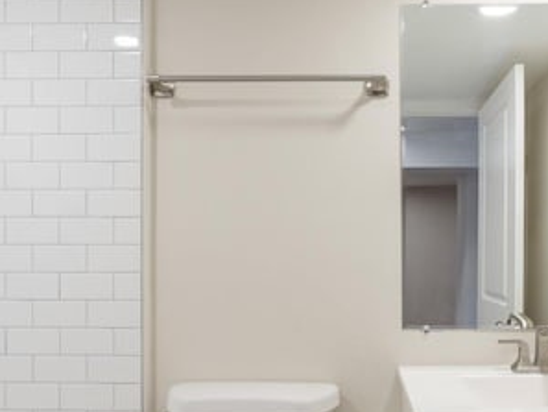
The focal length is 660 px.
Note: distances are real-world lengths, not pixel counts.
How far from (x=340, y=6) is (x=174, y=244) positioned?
863mm

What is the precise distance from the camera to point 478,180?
189cm

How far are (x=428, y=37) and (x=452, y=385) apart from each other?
39.7 inches

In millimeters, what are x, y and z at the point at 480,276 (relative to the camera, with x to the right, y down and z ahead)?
(609, 205, 1887)

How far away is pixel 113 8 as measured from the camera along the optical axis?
2.06m

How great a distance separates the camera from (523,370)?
1706 millimetres

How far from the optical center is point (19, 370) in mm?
2023

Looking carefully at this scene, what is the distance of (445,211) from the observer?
191cm

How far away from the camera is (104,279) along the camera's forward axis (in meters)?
2.00

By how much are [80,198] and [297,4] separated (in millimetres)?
860

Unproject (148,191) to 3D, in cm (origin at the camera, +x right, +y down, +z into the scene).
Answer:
(-36, -4, 202)

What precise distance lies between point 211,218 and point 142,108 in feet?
1.23

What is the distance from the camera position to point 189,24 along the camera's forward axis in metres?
2.08

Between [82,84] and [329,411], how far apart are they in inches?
46.6

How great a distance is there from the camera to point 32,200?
2.05 meters

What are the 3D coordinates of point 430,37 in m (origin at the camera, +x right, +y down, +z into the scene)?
(0.46, -0.49, 1.96)

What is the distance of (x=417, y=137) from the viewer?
194cm

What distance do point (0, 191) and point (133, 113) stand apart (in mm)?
453
